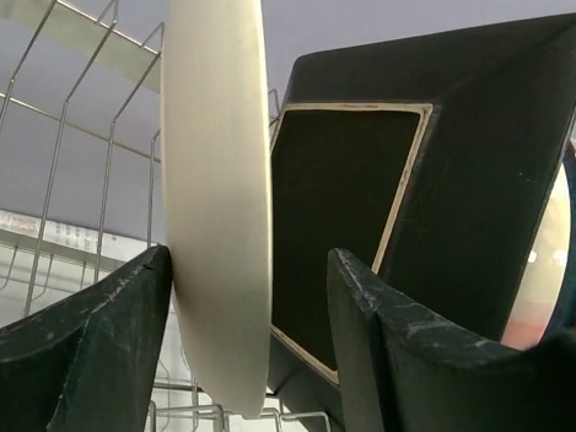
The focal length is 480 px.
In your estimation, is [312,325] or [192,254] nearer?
[192,254]

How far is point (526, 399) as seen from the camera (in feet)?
0.130

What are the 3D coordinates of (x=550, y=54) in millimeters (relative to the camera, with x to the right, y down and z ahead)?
(93, -57, 173)

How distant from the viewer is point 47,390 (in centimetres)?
6.4

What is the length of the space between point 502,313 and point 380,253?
0.162 ft

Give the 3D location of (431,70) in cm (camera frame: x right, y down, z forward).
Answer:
(6.2, -6.3, 20.8)

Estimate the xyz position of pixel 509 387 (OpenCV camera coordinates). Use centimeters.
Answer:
(1.9, 1.5, 4.2)

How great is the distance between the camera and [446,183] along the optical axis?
18.7 centimetres

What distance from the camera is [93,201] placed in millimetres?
576

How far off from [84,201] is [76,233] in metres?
0.055

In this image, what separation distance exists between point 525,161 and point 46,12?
0.238m

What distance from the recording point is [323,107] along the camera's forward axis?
25.6cm

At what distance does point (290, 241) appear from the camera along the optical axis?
0.819ft

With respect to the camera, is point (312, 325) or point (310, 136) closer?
point (312, 325)

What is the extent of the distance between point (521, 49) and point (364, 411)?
153 mm

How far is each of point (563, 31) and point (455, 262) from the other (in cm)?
9.1

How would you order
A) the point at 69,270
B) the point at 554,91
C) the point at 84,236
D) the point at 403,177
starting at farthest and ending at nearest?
the point at 84,236 > the point at 69,270 > the point at 403,177 > the point at 554,91

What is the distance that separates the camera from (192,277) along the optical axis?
13.1cm

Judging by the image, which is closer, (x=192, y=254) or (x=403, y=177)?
(x=192, y=254)

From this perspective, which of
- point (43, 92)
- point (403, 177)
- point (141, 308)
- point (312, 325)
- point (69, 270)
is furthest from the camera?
point (69, 270)

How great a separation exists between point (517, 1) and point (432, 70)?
0.313 metres

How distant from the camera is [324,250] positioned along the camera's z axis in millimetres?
226

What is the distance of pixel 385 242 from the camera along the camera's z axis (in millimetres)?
198
